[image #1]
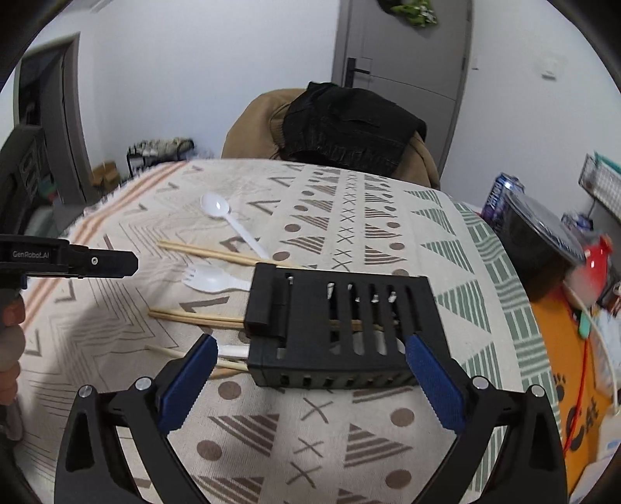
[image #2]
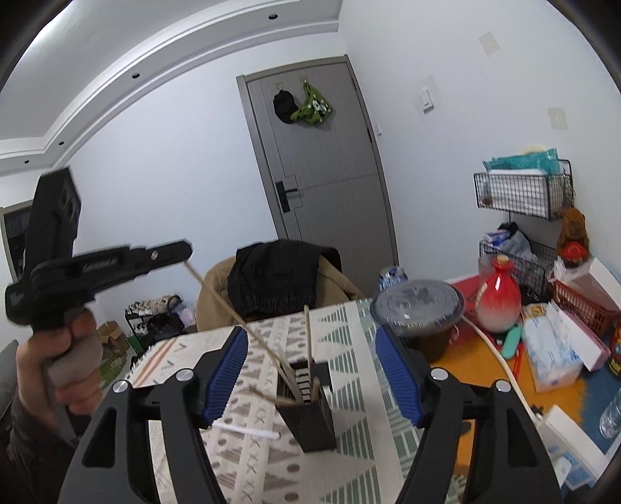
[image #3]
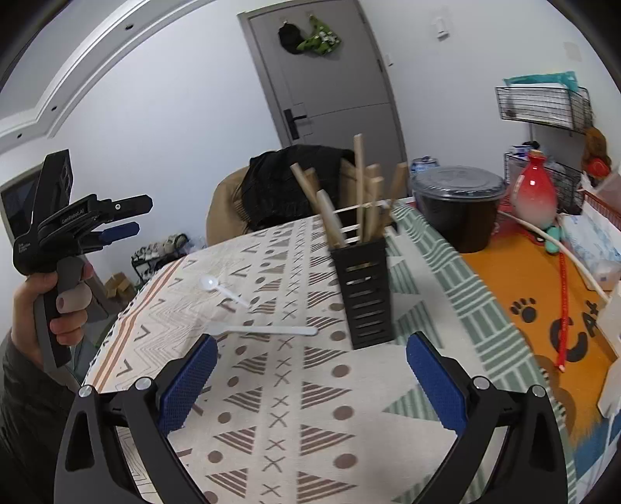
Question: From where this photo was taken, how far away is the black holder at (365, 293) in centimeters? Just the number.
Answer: 19.7

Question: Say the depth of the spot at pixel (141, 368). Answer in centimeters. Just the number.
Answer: 28.4

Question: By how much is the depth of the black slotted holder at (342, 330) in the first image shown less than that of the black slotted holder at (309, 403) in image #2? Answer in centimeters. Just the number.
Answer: 7.8

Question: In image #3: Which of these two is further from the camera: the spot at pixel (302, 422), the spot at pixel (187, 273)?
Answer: spot at pixel (187, 273)

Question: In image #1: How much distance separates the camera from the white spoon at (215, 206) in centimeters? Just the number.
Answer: 28.6

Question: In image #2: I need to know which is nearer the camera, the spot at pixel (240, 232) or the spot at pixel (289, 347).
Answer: spot at pixel (289, 347)

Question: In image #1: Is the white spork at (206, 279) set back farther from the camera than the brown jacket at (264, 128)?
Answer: no

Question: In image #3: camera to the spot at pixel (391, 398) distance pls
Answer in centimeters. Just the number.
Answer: 18.0

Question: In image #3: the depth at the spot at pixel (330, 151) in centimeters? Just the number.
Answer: 60.2

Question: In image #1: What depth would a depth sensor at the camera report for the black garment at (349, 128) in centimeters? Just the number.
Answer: 46.5

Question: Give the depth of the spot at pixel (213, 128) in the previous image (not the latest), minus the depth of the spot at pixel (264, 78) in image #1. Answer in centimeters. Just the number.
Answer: 28.7

